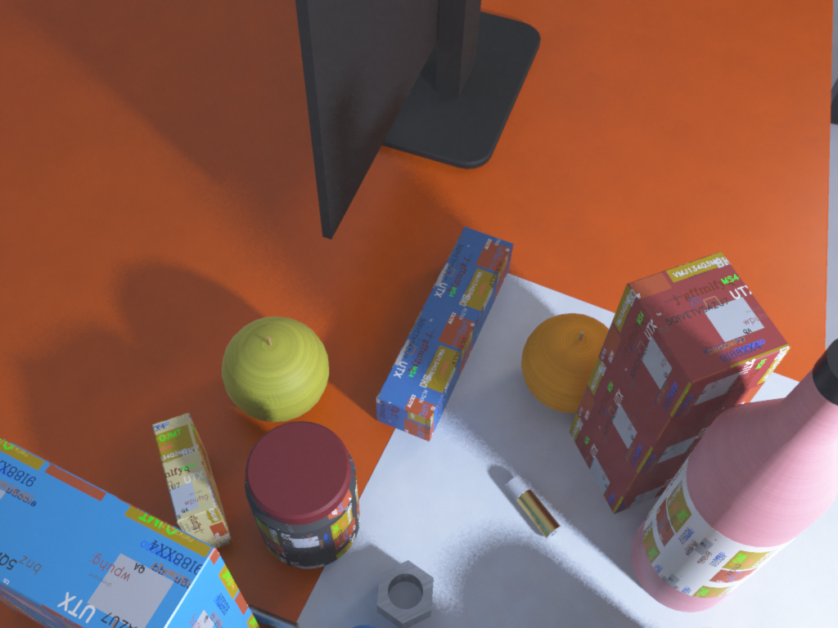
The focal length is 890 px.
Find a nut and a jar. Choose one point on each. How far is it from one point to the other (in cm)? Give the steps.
Nut: pixel (401, 576), depth ≈ 63.4 cm
Jar: pixel (304, 494), depth ≈ 57.1 cm
Gap in the image plane ≈ 9.4 cm
Depth gap = 63.4 − 57.1 = 6.3 cm
Distance = √(gap in the image plane² + depth gap²) = √(9.4² + 6.3²) = 11.3 cm
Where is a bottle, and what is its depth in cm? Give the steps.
Position in the image: (743, 494)
Edge pixels: (709, 426), (799, 533)
Apparent size = √((799 − 709)² + (533 − 426)²) = 140 px
Physical size ≈ 7.4 cm
Distance = focal length × physical size ÷ apparent size = 890 × 7.4 ÷ 140 = 47.0 cm
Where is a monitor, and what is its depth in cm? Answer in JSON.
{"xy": [381, 71], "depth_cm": 71.3}
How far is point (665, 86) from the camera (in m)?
0.931
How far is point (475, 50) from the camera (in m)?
0.912
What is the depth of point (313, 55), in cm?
56.3
